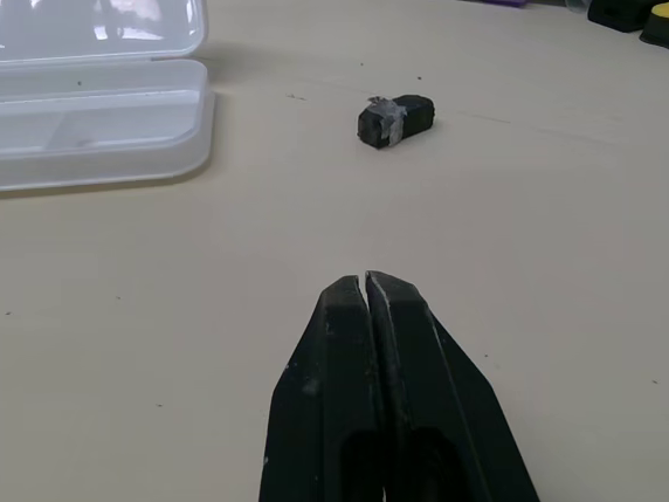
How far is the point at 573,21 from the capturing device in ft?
1.155

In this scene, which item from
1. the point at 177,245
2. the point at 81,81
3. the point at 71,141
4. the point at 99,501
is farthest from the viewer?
the point at 81,81

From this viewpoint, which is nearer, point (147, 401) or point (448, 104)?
point (147, 401)

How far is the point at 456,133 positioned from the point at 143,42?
0.172 meters

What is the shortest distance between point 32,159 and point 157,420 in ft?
0.419

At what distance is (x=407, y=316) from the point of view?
75 mm

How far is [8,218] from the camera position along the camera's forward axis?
167 mm

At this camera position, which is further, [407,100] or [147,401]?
[407,100]

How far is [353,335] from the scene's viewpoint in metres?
0.072

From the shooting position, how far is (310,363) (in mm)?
71

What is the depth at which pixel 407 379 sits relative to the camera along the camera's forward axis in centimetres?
6.4

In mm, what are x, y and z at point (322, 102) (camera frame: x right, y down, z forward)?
(-7, -77, 236)

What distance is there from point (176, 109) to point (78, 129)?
0.151 ft

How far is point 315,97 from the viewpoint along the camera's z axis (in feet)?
0.787

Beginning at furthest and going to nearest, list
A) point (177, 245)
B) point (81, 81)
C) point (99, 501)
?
point (81, 81) > point (177, 245) > point (99, 501)

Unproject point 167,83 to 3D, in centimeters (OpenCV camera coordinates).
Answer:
(-9.0, -9.0, 23.9)

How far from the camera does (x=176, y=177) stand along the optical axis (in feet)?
0.617

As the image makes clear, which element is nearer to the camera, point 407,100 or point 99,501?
point 99,501

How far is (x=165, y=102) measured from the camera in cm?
22.7

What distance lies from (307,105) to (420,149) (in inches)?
2.57

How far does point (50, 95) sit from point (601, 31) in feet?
1.246

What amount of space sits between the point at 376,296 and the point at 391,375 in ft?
0.061

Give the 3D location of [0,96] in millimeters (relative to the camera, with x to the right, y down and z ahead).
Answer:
(-175, -81, 227)
